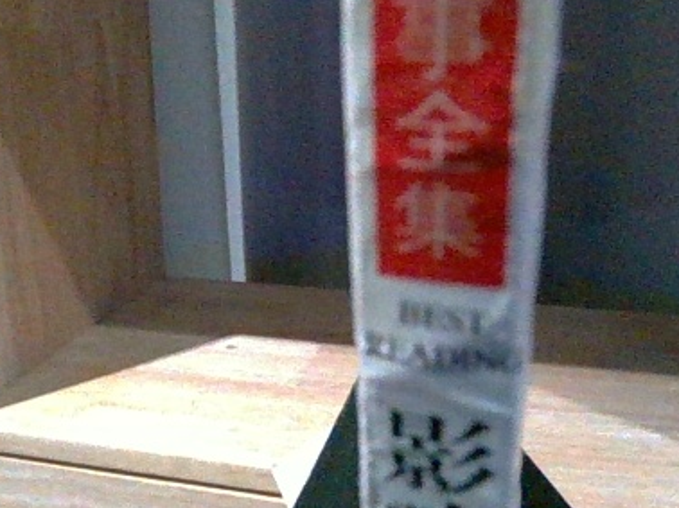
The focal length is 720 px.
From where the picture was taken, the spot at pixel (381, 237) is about 5.2 centimetres away.
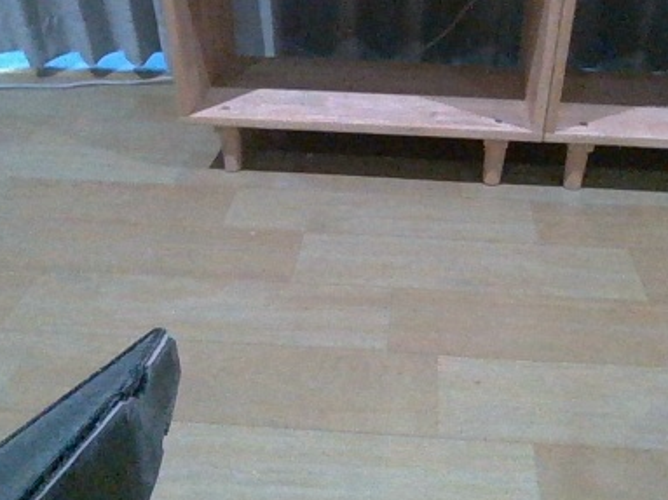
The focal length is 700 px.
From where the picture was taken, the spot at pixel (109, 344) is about 87.3 centimetres away.
